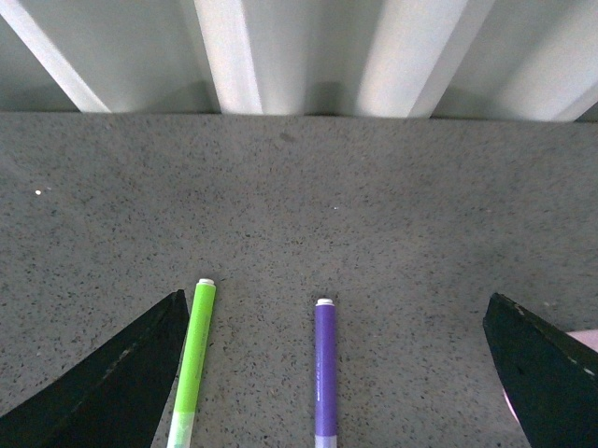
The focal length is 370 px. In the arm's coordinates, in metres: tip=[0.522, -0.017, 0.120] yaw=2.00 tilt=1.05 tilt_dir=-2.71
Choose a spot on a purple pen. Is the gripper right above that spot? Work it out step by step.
Purple pen: pixel (324, 366)
Spot straight below the gripper: (305, 394)
Offset right in the image ≈ 0.014 m
Offset up in the image ≈ 0.019 m
Image right, in the arm's axes = (cos(yaw), sin(yaw)) = (cos(2.00), sin(2.00)) = (-0.416, 0.909)
Image up, in the arm's axes = (-sin(yaw), cos(yaw)) = (-0.909, -0.416)
Move = offset right · image right + offset up · image up = 0.014 · (-0.416, 0.909) + 0.019 · (-0.909, -0.416) = (-0.023, 0.005) m
Goal = tip + move = (0.522, -0.017) + (-0.023, 0.005) = (0.499, -0.012) m
Distance to move = √((-0.023)² + 0.005²) = 0.024 m
Lined up (within 0.02 m)? 0.024 ≥ 0.02, so no
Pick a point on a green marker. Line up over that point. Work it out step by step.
Green marker: pixel (193, 359)
Spot straight below the gripper: (305, 394)
Offset right in the image ≈ -0.084 m
Offset up in the image ≈ 0.021 m
Image right, in the arm's axes = (cos(yaw), sin(yaw)) = (cos(2.00), sin(2.00)) = (-0.416, 0.909)
Image up, in the arm's axes = (-sin(yaw), cos(yaw)) = (-0.909, -0.416)
Move = offset right · image right + offset up · image up = -0.084 · (-0.416, 0.909) + 0.021 · (-0.909, -0.416) = (0.016, -0.085) m
Goal = tip + move = (0.522, -0.017) + (0.016, -0.085) = (0.538, -0.102) m
Distance to move = √(0.016² + (-0.085)²) = 0.086 m
Lined up before the move (within 0.02 m)? 0.086 ≥ 0.02, so no
